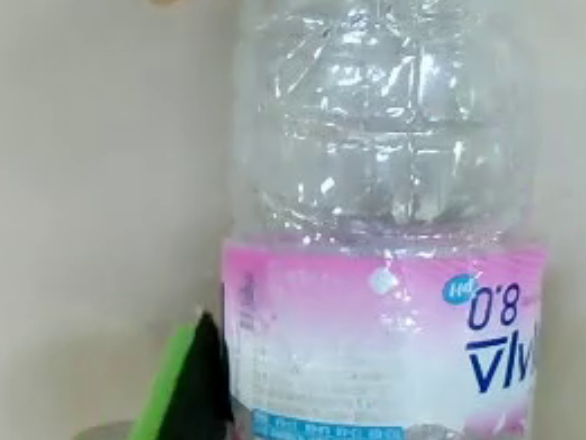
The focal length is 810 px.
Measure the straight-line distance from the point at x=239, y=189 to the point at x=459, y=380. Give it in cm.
4.8
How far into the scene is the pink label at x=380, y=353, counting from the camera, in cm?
12.3
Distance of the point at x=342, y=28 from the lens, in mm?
122
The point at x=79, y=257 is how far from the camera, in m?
0.172
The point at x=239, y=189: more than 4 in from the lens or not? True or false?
True.
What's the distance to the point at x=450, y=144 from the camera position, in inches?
4.8
